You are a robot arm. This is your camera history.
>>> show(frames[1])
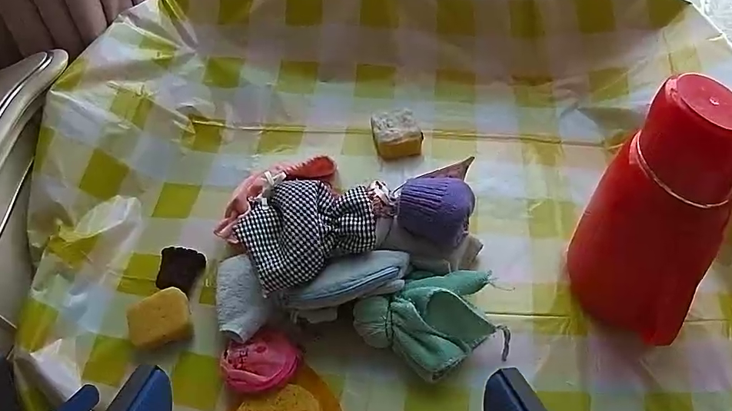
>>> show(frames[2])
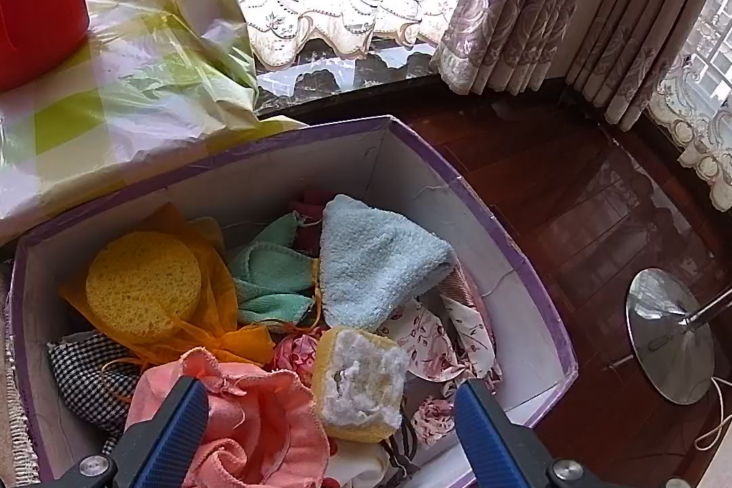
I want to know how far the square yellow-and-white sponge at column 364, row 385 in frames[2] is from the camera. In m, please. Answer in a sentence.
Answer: That's 0.23 metres.
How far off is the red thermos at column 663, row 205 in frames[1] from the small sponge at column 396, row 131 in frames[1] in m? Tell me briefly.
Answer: About 0.33 metres.
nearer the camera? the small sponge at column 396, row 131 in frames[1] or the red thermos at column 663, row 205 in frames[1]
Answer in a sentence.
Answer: It's the red thermos.
